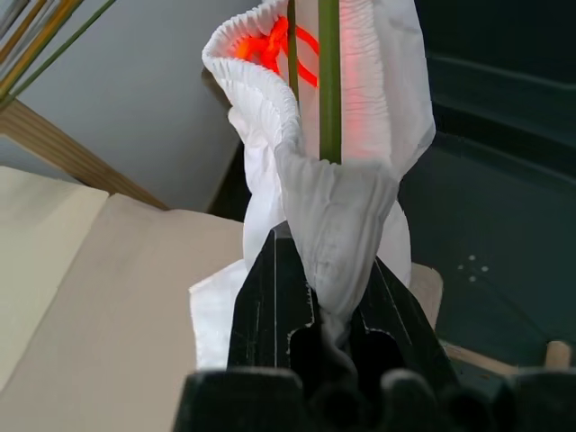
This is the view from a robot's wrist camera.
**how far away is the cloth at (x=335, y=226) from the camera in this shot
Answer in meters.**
about 0.061 meters

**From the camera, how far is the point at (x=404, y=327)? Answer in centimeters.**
about 6.0 centimeters

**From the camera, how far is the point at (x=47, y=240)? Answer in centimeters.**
about 46.7 centimeters

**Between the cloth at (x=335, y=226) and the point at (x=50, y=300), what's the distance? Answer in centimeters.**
about 46.9 centimeters

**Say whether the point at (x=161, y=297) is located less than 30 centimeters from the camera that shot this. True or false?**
false

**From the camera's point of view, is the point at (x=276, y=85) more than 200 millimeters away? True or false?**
false

